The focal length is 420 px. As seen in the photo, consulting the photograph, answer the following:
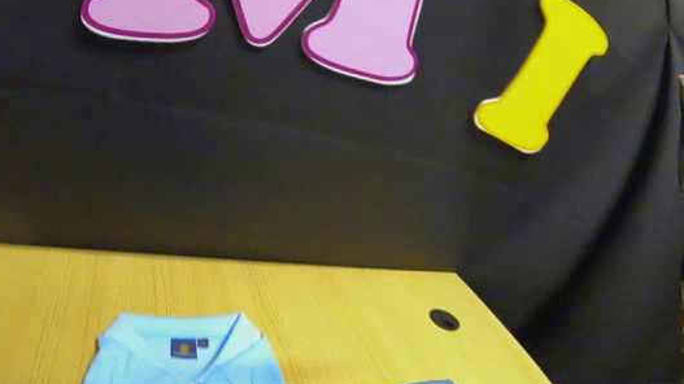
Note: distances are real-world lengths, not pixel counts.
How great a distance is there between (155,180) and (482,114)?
42.3 cm

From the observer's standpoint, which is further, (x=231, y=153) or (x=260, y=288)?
(x=260, y=288)

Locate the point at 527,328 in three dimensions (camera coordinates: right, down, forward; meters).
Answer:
(0.428, 0.296, 0.802)

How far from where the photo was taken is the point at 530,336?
799mm

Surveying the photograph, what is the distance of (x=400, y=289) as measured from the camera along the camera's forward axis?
618 millimetres

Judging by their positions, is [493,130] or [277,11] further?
[493,130]

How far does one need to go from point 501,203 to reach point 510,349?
252 mm

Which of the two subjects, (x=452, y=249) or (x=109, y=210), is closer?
(x=109, y=210)

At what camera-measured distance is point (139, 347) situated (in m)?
0.342

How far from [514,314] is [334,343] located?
0.516m

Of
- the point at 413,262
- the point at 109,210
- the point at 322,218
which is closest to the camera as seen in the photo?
the point at 109,210

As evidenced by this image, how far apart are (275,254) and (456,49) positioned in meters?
0.388

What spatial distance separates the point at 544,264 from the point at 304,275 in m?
0.492

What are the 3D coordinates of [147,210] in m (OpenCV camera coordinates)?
(-0.223, 0.021, 0.441)

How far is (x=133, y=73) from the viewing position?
0.336 m

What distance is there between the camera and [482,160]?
0.580 m

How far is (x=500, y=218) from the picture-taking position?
66.9 centimetres

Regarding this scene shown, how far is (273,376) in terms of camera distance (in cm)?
36.3

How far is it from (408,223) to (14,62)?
536 mm

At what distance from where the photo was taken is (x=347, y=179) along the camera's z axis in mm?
515

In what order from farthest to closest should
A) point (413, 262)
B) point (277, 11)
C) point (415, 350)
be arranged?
point (413, 262) → point (415, 350) → point (277, 11)

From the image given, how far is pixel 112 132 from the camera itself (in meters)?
0.364

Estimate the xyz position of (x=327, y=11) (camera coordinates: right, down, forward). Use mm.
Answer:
(2, -201, 377)
